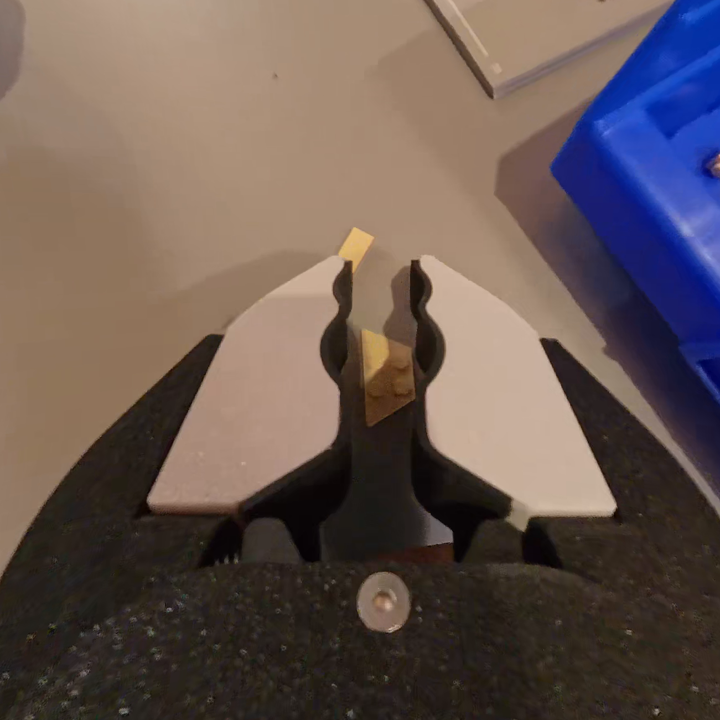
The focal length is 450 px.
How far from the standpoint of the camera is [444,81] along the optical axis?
15.2cm

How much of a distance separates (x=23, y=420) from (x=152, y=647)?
0.133m

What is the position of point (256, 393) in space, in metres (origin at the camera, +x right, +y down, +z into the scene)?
(-0.018, 0.005, 0.083)

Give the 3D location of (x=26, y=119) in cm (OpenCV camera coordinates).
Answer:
(-12.1, -8.8, 15.8)

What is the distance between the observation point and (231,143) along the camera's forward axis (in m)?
0.154

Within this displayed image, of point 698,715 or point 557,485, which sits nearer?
point 698,715

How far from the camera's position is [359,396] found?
5.90 inches

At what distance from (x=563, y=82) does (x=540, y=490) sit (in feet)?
0.511

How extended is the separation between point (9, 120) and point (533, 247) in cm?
19.4

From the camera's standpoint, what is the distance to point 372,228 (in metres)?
0.151

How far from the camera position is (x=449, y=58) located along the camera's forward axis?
6.00 inches

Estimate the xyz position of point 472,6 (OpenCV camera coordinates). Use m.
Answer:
(0.043, -0.134, 0.149)

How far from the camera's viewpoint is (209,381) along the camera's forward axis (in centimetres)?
8.6

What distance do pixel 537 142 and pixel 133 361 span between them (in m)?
0.160

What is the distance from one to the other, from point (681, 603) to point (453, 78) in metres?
0.165

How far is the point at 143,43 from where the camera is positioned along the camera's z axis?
15.7 centimetres

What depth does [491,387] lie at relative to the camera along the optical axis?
83 millimetres

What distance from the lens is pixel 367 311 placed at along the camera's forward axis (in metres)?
0.150

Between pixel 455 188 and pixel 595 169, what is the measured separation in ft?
0.177
